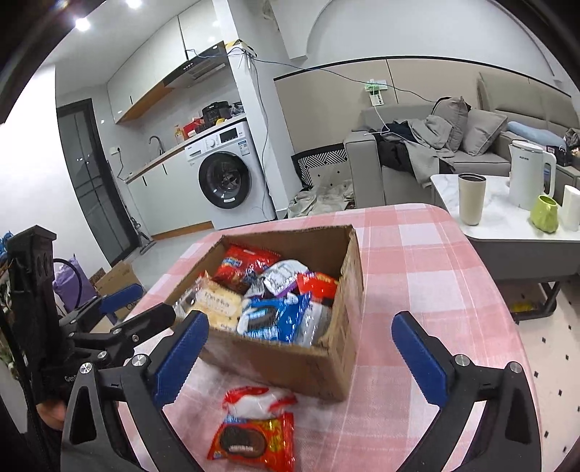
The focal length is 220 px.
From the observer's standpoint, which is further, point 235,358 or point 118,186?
point 118,186

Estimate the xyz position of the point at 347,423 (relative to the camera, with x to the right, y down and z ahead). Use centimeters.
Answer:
(5.0, 18.1, 18.1)

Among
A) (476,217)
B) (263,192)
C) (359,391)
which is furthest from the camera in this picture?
(263,192)

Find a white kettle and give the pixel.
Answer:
[527,174]

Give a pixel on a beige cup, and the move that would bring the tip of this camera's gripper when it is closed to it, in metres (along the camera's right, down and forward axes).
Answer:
(471, 198), offset (0.508, -0.197, 0.372)

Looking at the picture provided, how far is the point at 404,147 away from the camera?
1272 mm

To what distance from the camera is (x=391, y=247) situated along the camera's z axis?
16.45 inches

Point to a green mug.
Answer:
[545,213]

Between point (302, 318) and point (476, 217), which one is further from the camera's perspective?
point (476, 217)

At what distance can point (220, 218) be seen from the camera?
223.3cm

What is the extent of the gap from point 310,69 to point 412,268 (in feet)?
7.55

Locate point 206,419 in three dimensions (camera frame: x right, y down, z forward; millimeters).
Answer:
(-120, 213, 207)

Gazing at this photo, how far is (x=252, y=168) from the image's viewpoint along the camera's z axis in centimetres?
180.6

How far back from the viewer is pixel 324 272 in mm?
335

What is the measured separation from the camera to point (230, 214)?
85.52 inches

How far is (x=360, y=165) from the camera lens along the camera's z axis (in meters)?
1.45

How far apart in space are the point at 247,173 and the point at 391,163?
1.18m

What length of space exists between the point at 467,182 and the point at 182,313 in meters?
0.73

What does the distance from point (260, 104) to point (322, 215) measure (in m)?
1.48

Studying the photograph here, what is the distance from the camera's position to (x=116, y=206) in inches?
87.34
